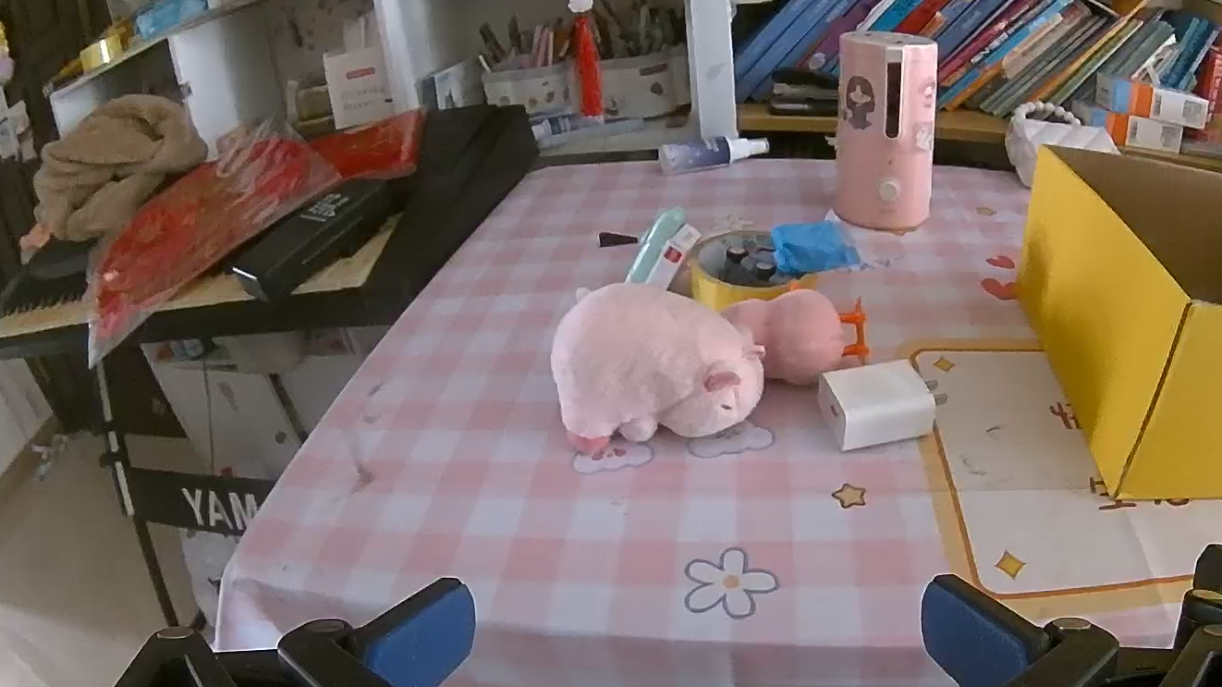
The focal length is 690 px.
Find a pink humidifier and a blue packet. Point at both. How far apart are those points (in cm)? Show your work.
Pink humidifier: pixel (885, 130), depth: about 50.3 cm
Blue packet: pixel (814, 246), depth: about 40.6 cm
Difference across the image: about 14.7 cm
Depth difference = 50.3 - 40.6 = 9.7 cm
Total distance = sqrt(difference across the image^2 + depth difference^2) = sqrt(14.7^2 + 9.7^2) = 17.6 cm
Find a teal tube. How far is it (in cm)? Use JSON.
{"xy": [657, 246], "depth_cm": 45.4}
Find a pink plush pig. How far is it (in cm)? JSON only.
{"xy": [653, 375], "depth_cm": 32.9}
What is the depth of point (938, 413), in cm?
37.0
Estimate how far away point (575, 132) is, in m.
0.81
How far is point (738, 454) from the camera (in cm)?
35.4
